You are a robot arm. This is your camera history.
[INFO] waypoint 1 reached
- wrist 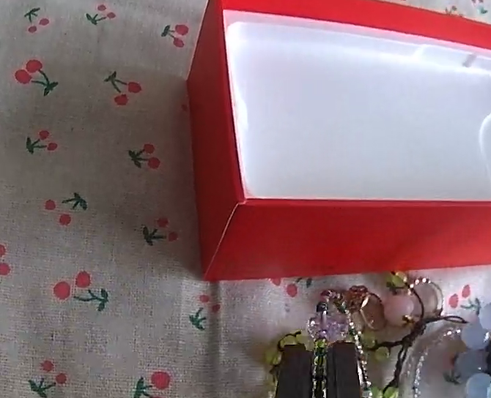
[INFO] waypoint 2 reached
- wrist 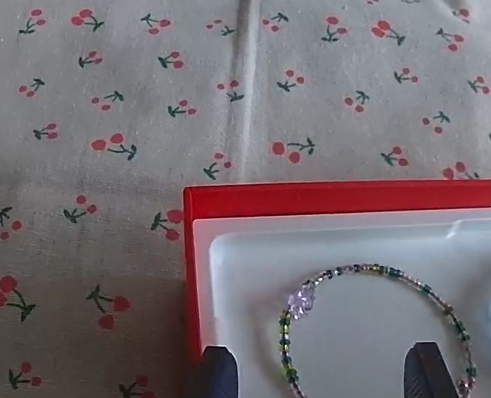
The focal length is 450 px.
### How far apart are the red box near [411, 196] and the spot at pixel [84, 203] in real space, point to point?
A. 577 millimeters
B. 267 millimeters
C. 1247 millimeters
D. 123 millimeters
D

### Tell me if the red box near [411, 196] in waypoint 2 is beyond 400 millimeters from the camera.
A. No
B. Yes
A

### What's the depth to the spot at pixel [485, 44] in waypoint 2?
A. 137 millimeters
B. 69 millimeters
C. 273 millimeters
C

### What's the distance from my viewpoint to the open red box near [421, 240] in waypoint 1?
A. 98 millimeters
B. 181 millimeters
B

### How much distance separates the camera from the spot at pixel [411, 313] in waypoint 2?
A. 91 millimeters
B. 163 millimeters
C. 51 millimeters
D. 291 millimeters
B

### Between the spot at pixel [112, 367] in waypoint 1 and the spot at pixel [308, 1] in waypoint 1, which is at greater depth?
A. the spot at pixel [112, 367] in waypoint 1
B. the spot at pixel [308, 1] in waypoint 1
B

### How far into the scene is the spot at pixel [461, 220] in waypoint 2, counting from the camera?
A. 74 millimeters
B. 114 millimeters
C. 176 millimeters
C

